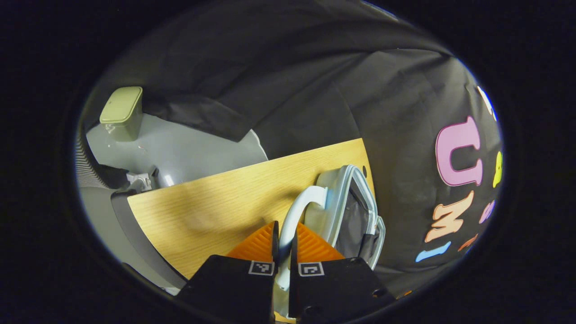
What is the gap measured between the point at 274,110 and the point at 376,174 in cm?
69.4

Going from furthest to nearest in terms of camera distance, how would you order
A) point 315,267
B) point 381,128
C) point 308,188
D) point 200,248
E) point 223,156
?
point 223,156, point 381,128, point 308,188, point 200,248, point 315,267

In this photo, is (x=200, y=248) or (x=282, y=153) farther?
(x=282, y=153)

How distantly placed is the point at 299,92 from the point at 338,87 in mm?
194

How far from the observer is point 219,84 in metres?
0.442

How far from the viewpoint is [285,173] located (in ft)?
0.633

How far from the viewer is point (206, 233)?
101 mm

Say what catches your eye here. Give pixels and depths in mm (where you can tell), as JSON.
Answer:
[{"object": "wooden table", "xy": [215, 202], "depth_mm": 117}, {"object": "pale green lidded bin", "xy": [122, 112]}, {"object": "black cloth wall", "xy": [278, 81], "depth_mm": 520}, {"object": "suitcase handle", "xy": [299, 208], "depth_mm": 132}]

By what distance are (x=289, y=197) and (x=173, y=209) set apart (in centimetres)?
14.0

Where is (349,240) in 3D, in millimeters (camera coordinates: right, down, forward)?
(117, 163, 217)

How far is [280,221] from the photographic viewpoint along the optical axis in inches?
6.55

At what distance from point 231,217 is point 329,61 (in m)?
0.678

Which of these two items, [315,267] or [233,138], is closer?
[315,267]

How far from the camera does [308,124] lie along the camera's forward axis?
2.422 feet

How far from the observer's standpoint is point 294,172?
0.678 feet

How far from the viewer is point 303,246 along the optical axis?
94 mm

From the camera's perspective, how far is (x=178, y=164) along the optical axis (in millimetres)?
536

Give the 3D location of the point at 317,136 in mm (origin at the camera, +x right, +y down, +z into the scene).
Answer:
(159, -172, 739)
